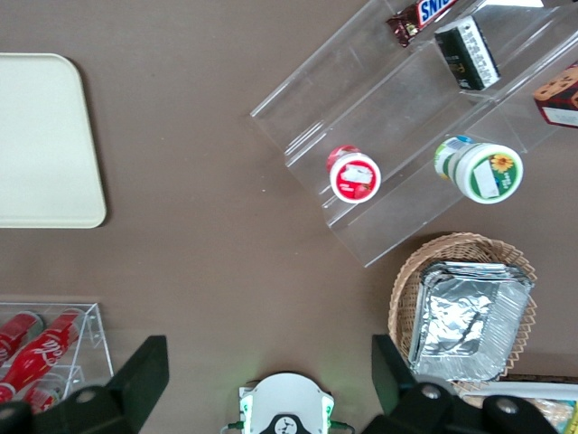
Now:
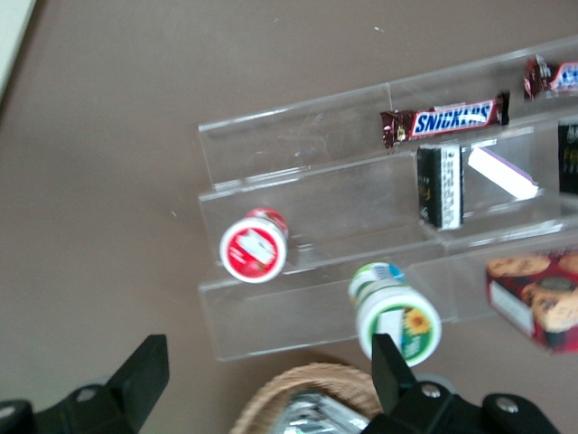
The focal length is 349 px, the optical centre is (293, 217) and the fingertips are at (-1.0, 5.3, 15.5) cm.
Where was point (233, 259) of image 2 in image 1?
[345, 192]
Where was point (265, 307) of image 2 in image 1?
[380, 214]
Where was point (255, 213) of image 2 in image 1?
[335, 154]
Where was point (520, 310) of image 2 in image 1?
[576, 114]
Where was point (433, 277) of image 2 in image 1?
[495, 127]
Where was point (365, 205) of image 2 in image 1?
[412, 103]
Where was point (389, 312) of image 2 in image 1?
[479, 166]
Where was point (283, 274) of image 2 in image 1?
[381, 184]
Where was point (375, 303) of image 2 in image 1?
[465, 166]
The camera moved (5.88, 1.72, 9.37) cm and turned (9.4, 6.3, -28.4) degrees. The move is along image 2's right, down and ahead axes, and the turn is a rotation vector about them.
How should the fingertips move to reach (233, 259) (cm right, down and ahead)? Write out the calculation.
In image 1: (345, 192)
Lens distortion: small
Corrected for the turn = (345, 192) rotated by (-9.4, -6.3, 28.4) degrees = (300, 265)
Parallax in x = 300 - 233 = 67 px
Pixels from centre = 300 - 293 = 7 px
Depth = (focal length · move right - pixels from centre · move ahead) / parallax = (349 · 5.88 - 7 · 9.37) / 67 = (2052.12 - 65.59) / 67 = 1986.53 / 67 = 29.6 cm
Right of the camera = (x - centre x) · depth / focal length = (233 - 293) · 29.6 / 349 = -5.1 cm
Down from the camera = (y - centre y) · depth / focal length = (259 - 217) · 29.6 / 349 = 3.6 cm
Offset = (right, down, depth) - fingertips = (-5.1, 3.6, 29.6) - (-1.0, 5.3, 15.5) = (-4.1, -1.7, 14.1) cm
Between the fingers? no
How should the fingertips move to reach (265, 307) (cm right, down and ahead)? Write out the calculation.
In image 1: (380, 214)
Lens distortion: small
Corrected for the turn = (380, 214) rotated by (-9.4, -6.3, 28.4) degrees = (320, 302)
Parallax in x = 320 - 265 = 55 px
Pixels from centre = 320 - 293 = 27 px
Depth = (focal length · move right - pixels from centre · move ahead) / parallax = (349 · 5.88 - 27 · 9.37) / 55 = (2052.12 - 252.99) / 55 = 1799.13 / 55 = 32.7 cm
Right of the camera = (x - centre x) · depth / focal length = (265 - 293) · 32.7 / 349 = -2.6 cm
Down from the camera = (y - centre y) · depth / focal length = (307 - 217) · 32.7 / 349 = 8.4 cm
Offset = (right, down, depth) - fingertips = (-2.6, 8.4, 32.7) - (-1.0, 5.3, 15.5) = (-1.6, 3.1, 17.2) cm
Between the fingers? no
